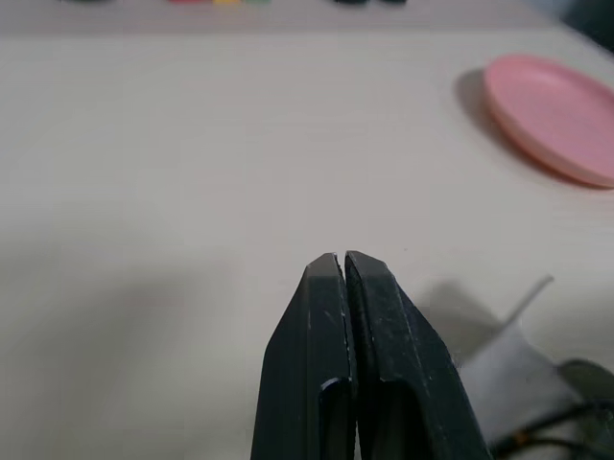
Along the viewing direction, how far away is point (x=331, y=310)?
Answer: 2.8in.
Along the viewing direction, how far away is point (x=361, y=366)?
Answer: 2.5in.
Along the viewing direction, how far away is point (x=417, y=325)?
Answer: 2.7in.
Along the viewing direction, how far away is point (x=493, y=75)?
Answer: 15.9in.
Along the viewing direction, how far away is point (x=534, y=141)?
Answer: 12.5in.
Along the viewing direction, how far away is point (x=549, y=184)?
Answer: 12.4in.
